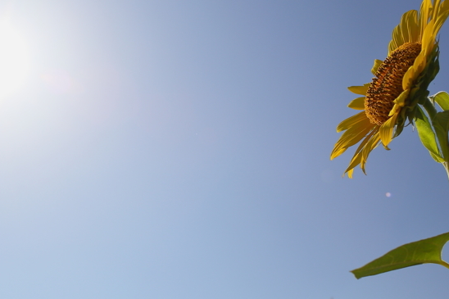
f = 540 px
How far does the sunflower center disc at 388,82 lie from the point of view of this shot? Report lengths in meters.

Around 0.395 m.

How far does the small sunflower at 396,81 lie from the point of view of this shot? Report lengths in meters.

Around 0.390 m.

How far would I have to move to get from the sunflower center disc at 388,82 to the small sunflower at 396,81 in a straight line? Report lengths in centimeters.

Around 0.7 cm.

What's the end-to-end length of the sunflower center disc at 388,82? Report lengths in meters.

Around 0.064 m.

